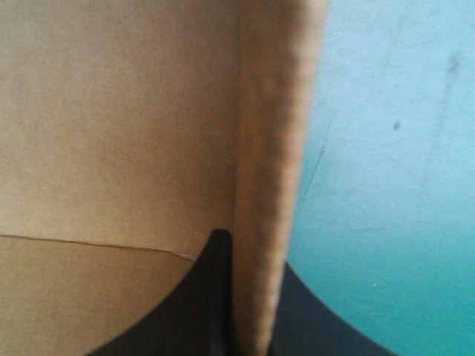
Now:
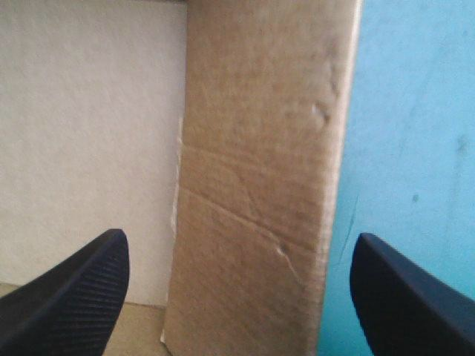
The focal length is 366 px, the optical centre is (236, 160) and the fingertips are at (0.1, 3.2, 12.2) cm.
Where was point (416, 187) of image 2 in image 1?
[399, 112]
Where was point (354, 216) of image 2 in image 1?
[324, 148]
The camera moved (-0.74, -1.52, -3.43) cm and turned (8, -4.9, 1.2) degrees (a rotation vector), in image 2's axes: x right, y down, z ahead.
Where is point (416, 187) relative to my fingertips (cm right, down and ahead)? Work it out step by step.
In image 1: (399, 112)
Lens distortion: small
Without the rotation = (399, 112) rotated by (-8, 4.9, -1.2) degrees = (436, 159)
Parallax in y = 159 − 187 = -28 px
Pixels from centre = 159 − 160 = -1 px
Depth = (focal length × move down − pixels from centre × move ahead) / parallax = (366 × (-1.52) − (-1) × (-3.43)) / (-28) = (-556.32 − 3.43) / (-28) = -559.75 / (-28) = 20.0 cm
Right of the camera = (x − centre x) × depth / focal length = (416 − 236) × 20.0 / 366 = 9.8 cm
Down from the camera = (y − centre y) × depth / focal length = (187 − 160) × 20.0 / 366 = 1.5 cm
Offset = (right, down, depth) − fingertips = (9.8, 1.5, 20.0) − (0.1, 3.2, 12.2) = (9.7, -1.7, 7.8) cm
Would closing now pinch that exact spot? no
